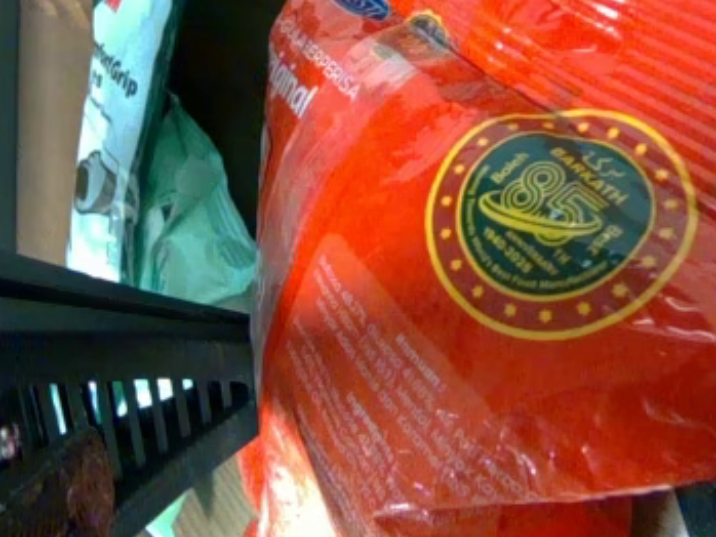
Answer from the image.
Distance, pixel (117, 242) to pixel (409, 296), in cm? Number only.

13.6

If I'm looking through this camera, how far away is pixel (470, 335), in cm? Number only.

7.2

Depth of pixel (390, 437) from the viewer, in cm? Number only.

7.8

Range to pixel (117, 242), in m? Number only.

0.191

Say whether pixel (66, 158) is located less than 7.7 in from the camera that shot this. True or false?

False

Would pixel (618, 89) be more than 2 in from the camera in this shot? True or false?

True

